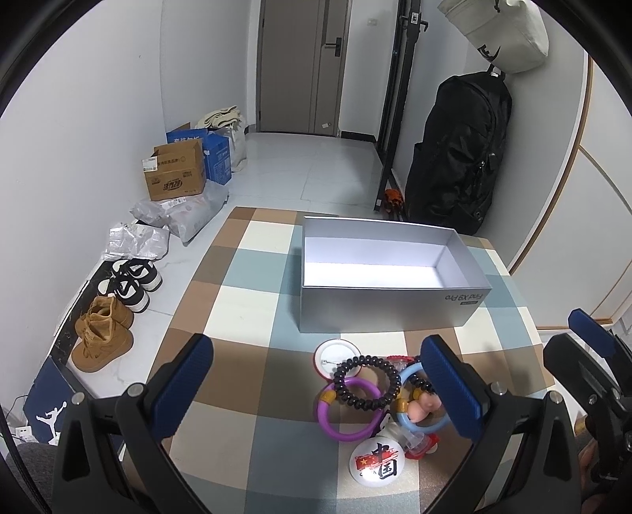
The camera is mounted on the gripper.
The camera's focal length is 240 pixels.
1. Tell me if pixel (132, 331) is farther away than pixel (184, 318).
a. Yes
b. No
a
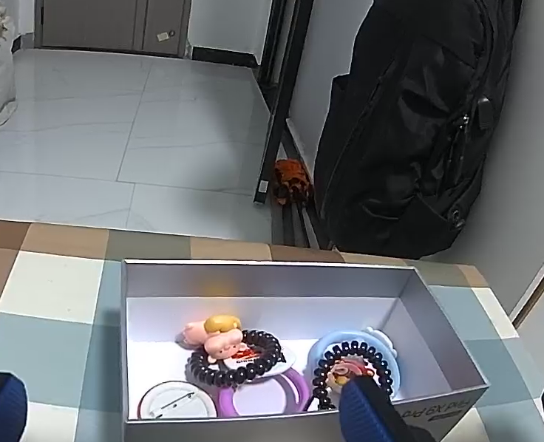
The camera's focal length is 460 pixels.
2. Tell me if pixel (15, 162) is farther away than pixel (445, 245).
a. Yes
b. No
a
